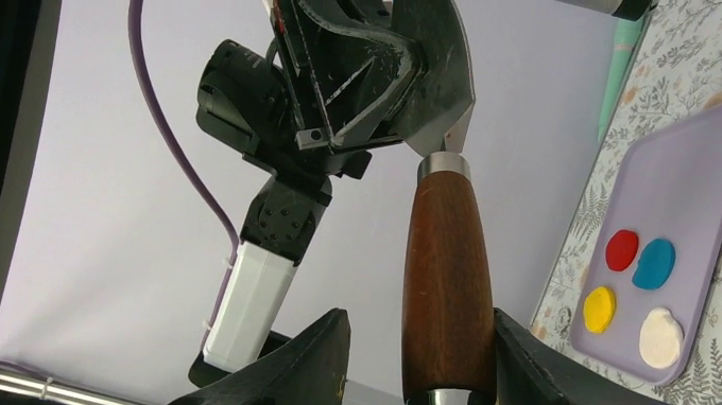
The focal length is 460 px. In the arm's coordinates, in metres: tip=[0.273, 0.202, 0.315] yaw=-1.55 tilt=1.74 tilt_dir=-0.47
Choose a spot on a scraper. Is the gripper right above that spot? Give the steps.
Scraper: pixel (448, 287)
Spot straight below the gripper: right of the image
Offset right in the image ≈ 0.022 m, ignoring height (the point only appears left of the landing spot because of the viewpoint)
Offset up in the image ≈ -0.021 m
Image right, in the arm's axes = (cos(yaw), sin(yaw)) = (cos(-1.55), sin(-1.55)) = (0.021, -1.000)
Image up, in the arm's axes = (-sin(yaw), cos(yaw)) = (1.000, 0.021)
Move = offset right × image right + offset up × image up = 0.022 × (0.021, -1.000) + (-0.021) × (1.000, 0.021) = (-0.021, -0.022) m
New position = tip + move = (0.273, 0.202) + (-0.021, -0.022) = (0.252, 0.180) m
Length of the move = √((-0.021)² + (-0.022)²) = 0.030 m
Lined up (within 0.02 m)? 0.030 ≥ 0.02, so no
